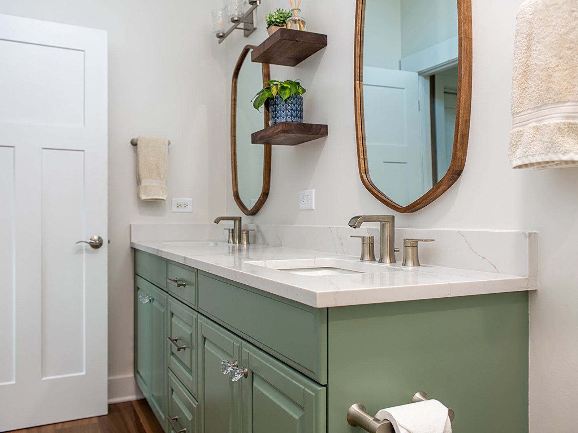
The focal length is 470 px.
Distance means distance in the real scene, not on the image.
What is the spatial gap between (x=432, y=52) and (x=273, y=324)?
895 millimetres

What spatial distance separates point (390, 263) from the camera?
1400 millimetres

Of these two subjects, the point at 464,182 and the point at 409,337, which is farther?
the point at 464,182

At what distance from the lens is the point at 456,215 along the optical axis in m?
1.30

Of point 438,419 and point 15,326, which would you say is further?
point 15,326

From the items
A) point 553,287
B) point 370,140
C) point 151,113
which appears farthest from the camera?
point 151,113

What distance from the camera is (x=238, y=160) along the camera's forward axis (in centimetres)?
271

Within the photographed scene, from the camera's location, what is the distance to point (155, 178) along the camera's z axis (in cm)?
263

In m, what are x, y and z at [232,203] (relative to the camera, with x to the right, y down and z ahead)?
(-0.35, -0.08, 2.85)

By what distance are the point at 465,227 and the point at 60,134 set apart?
1.99 m

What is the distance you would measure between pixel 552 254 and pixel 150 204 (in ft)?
7.22

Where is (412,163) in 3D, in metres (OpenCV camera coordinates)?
(0.37, -0.16, 1.44)

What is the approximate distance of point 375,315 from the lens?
0.92m

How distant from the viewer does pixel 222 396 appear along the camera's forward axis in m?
1.34

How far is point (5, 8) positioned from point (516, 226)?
2641 mm

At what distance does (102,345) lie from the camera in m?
2.42

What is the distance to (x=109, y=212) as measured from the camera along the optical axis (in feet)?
8.65

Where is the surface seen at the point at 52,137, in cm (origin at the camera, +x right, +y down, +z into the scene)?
(-118, -40, 232)

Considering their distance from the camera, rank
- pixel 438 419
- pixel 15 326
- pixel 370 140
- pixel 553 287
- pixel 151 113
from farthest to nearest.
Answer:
pixel 151 113 → pixel 15 326 → pixel 370 140 → pixel 553 287 → pixel 438 419

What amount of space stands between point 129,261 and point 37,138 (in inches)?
32.8

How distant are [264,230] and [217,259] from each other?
88cm

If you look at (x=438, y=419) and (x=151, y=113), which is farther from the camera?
(x=151, y=113)

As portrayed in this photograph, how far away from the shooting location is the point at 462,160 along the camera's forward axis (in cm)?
127
